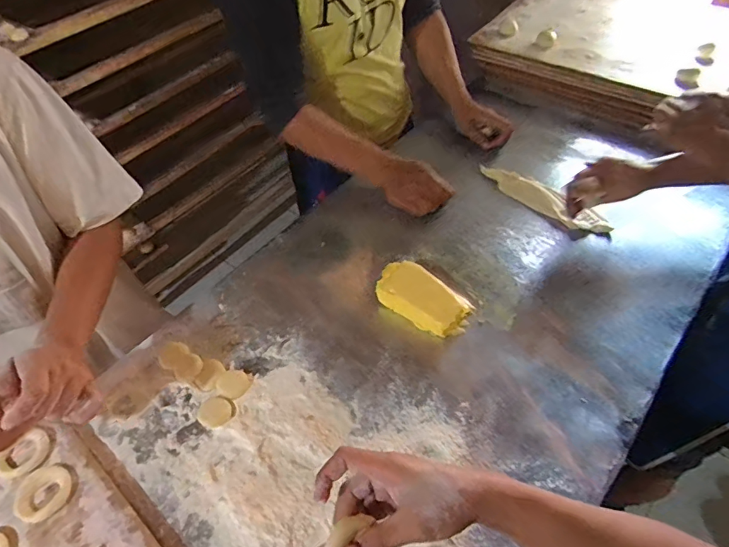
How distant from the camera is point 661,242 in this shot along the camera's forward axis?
31.31 inches

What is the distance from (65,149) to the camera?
0.624m

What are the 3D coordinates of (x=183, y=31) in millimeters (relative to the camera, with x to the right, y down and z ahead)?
(-501, -672, 1282)

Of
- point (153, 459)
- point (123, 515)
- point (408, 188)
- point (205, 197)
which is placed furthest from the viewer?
point (205, 197)

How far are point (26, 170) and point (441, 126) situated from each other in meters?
0.746

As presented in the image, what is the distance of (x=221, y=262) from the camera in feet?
6.813

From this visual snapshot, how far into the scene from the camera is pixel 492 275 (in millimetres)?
756

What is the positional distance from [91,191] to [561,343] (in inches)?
28.29

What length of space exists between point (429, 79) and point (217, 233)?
1258mm

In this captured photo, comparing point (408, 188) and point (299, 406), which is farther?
point (408, 188)

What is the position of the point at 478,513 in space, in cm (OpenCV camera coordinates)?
(9.4, 19.7, 38.0)

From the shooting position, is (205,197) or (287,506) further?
(205,197)

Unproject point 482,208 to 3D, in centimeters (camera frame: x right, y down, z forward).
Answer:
(22.0, -12.1, 86.4)

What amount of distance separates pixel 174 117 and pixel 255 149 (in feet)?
1.433

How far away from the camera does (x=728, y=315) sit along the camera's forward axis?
26.71 inches

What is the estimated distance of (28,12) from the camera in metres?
1.072

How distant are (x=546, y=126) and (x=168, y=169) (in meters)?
1.285

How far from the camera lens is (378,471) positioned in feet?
1.273

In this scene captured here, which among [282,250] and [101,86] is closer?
[282,250]

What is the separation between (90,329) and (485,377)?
0.549 m

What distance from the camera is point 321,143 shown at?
862 mm

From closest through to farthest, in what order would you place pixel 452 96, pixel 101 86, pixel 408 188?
1. pixel 408 188
2. pixel 452 96
3. pixel 101 86

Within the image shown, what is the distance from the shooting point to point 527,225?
0.826m
